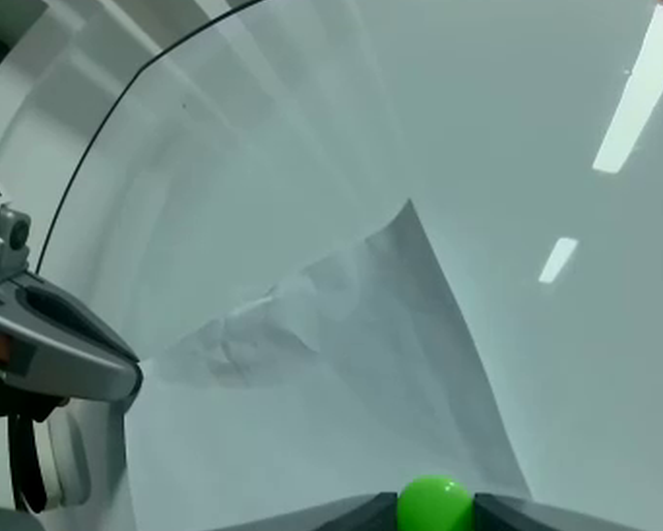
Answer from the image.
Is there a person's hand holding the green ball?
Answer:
No, the green ball sits between dark parts at the bottom of the view, with no hand on it.
Let me know the depth of the point at x=638, y=460. Measure in centimetres. No need to be exact.
Answer:
5 centimeters
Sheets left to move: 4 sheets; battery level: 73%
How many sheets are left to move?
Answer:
There are 4 sheets left to move.
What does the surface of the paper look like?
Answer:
It is plain, with creases and wrinkles near its upper edge.
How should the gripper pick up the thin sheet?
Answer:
Pinch it gently by an edge or a raised corner so that it doesn't tear.
